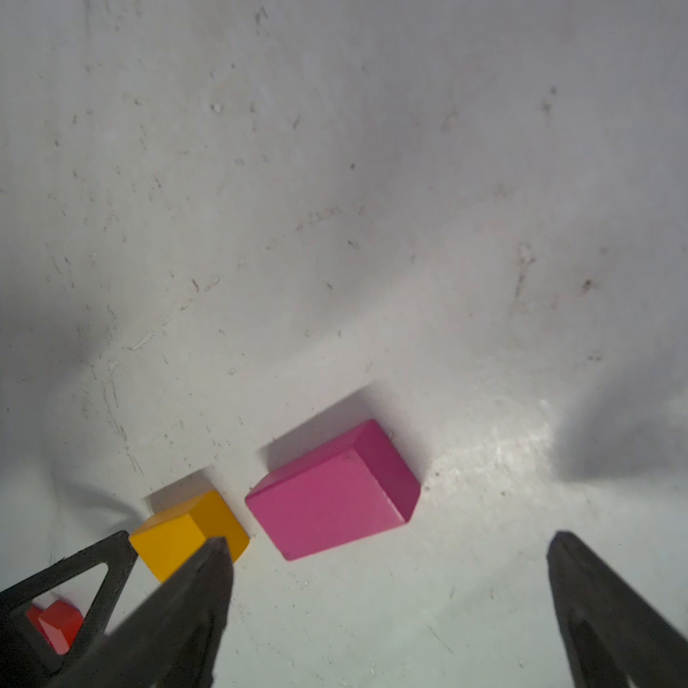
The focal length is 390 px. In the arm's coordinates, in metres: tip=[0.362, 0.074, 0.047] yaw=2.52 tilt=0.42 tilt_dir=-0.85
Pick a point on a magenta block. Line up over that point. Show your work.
Magenta block: at (345, 493)
Spot straight below the gripper: (430, 469)
Error right in the picture ≈ -0.022 m
Error up in the picture ≈ -0.005 m
Picture right, in the arm's axes = (cos(yaw), sin(yaw)) = (cos(2.52), sin(2.52)) = (-0.813, 0.582)
Picture up, in the arm's axes = (-sin(yaw), cos(yaw)) = (-0.582, -0.813)
Move = error right × picture right + error up × picture up = -0.022 × (-0.813, 0.582) + (-0.005) × (-0.582, -0.813) = (0.021, -0.009) m
New position = tip + move = (0.362, 0.074) + (0.021, -0.009) = (0.383, 0.065) m
Length of the move = √(0.021² + (-0.009)²) = 0.023 m
Lined up before the move (within 0.02 m)? 0.023 ≥ 0.02, so no
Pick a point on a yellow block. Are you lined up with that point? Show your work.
Yellow block: at (177, 531)
Spot straight below the gripper: (430, 469)
Error right in the picture ≈ -0.108 m
Error up in the picture ≈ -0.055 m
Picture right, in the arm's axes = (cos(yaw), sin(yaw)) = (cos(2.52), sin(2.52)) = (-0.813, 0.582)
Picture up, in the arm's axes = (-sin(yaw), cos(yaw)) = (-0.582, -0.813)
Move = error right × picture right + error up × picture up = -0.108 × (-0.813, 0.582) + (-0.055) × (-0.582, -0.813) = (0.120, -0.018) m
New position = tip + move = (0.362, 0.074) + (0.120, -0.018) = (0.482, 0.056) m
Length of the move = √(0.120² + (-0.018)²) = 0.121 m
Lined up (within 0.02 m)? 0.121 ≥ 0.02, so no
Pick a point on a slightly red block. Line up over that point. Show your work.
Slightly red block: at (62, 620)
Spot straight below the gripper: (430, 469)
Error right in the picture ≈ -0.281 m
Error up in the picture ≈ -0.217 m
Picture right, in the arm's axes = (cos(yaw), sin(yaw)) = (cos(2.52), sin(2.52)) = (-0.813, 0.582)
Picture up, in the arm's axes = (-sin(yaw), cos(yaw)) = (-0.582, -0.813)
Move = error right × picture right + error up × picture up = -0.281 × (-0.813, 0.582) + (-0.217) × (-0.582, -0.813) = (0.355, 0.013) m
New position = tip + move = (0.362, 0.074) + (0.355, 0.013) = (0.717, 0.087) m
Length of the move = √(0.355² + 0.013²) = 0.355 m
Lined up before the move (within 0.02 m)? 0.355 ≥ 0.02, so no
